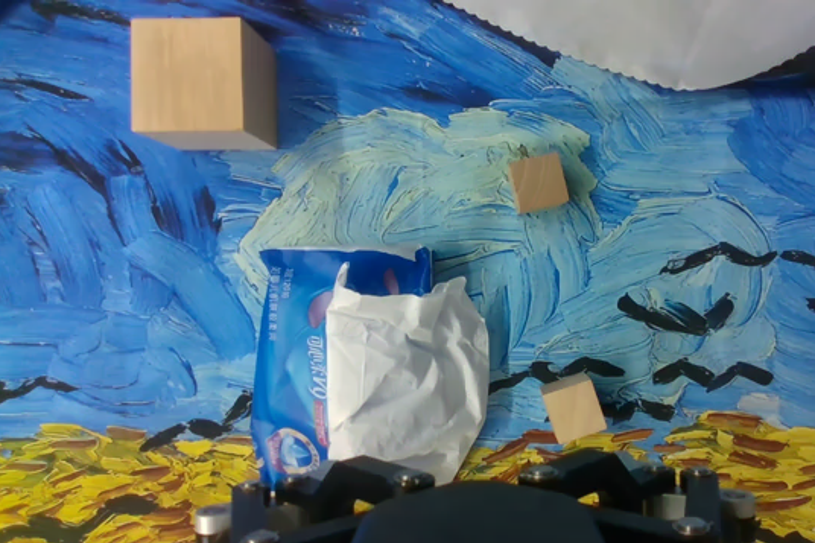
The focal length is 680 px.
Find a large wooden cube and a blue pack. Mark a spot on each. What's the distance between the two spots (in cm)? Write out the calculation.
Large wooden cube: at (204, 81), depth: about 35.7 cm
Blue pack: at (386, 273), depth: about 37.8 cm
Gap across the image: about 13.4 cm
Depth gap = 37.8 - 35.7 = 2.1 cm
Distance = sqrt(gap across the image^2 + depth gap^2) = sqrt(13.4^2 + 2.1^2) = 13.6 cm
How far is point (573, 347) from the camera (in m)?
0.416
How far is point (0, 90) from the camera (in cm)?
40.8
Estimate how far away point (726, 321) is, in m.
0.419
